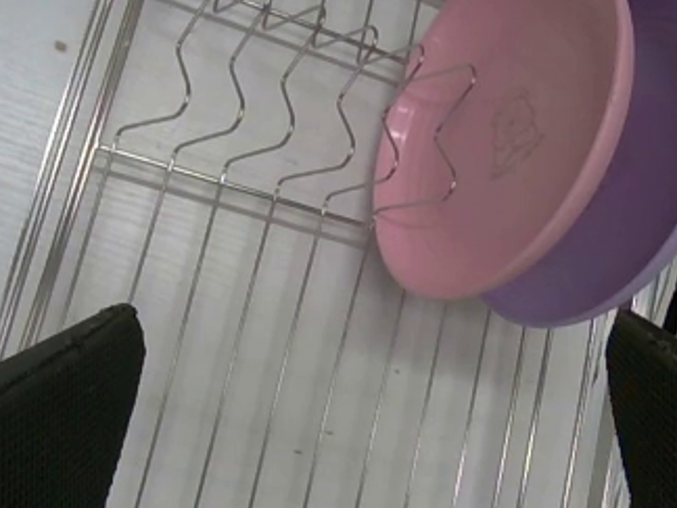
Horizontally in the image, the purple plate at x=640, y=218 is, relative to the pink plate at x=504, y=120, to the right.
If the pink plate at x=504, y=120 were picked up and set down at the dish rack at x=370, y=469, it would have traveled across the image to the left.
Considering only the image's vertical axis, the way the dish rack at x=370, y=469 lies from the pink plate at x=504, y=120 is down.
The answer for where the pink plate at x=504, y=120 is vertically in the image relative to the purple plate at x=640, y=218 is up.
